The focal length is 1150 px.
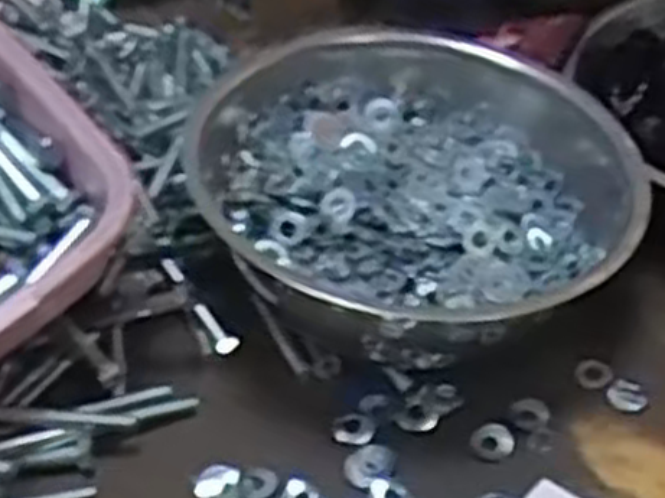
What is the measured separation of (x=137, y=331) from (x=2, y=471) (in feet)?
0.40

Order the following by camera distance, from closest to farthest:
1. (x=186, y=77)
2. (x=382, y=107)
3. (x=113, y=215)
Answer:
(x=113, y=215) < (x=382, y=107) < (x=186, y=77)

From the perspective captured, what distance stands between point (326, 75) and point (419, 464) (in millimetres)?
262

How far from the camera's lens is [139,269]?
64.8 centimetres

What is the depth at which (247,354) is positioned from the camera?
0.64 meters

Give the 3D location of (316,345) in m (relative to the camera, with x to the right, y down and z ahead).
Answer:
(-0.009, 0.053, 0.628)

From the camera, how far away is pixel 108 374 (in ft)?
2.00

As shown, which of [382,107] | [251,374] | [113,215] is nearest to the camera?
[113,215]

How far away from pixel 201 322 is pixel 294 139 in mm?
125

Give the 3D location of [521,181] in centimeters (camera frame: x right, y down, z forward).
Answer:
(11.7, -4.2, 71.1)

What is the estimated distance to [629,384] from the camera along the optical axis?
2.016 ft

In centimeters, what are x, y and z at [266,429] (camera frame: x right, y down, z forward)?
(-3.6, 9.7, 61.6)

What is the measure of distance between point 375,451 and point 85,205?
0.20 metres

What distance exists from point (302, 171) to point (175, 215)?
78mm

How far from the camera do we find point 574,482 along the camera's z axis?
0.57 m

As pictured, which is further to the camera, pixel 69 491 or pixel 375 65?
pixel 375 65

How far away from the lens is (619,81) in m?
0.76

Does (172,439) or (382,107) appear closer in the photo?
(172,439)

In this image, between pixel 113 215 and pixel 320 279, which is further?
pixel 320 279

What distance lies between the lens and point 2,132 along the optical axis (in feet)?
2.06

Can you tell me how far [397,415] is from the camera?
0.61 metres

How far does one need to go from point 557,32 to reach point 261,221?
10.44 inches

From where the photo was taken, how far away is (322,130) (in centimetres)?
70.2
